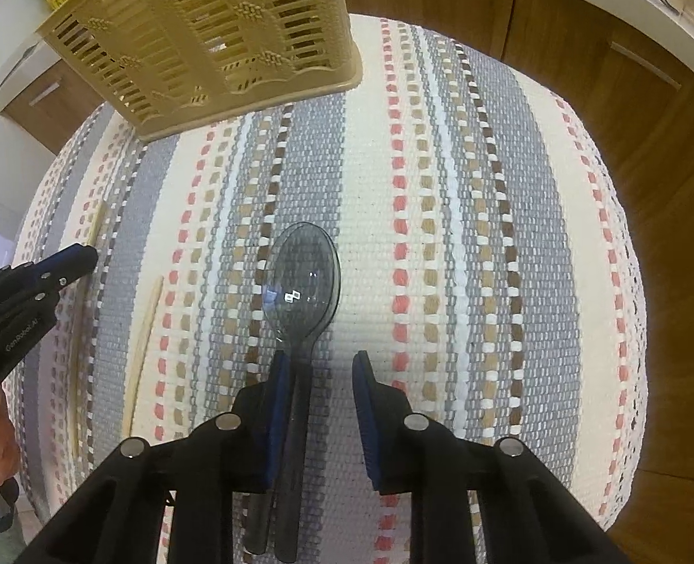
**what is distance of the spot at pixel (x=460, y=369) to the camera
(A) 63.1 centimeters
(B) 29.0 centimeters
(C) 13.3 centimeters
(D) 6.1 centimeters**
C

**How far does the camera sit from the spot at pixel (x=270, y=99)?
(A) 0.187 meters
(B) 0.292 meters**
A

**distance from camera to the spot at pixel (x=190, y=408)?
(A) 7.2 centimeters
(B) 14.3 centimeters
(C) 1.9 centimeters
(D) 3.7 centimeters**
B

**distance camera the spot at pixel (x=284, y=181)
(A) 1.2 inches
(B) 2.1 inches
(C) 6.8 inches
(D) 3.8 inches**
C

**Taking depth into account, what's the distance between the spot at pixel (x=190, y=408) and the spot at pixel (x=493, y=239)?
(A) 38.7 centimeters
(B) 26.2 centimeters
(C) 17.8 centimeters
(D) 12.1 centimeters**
C

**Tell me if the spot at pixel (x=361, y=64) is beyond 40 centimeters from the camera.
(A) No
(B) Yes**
A

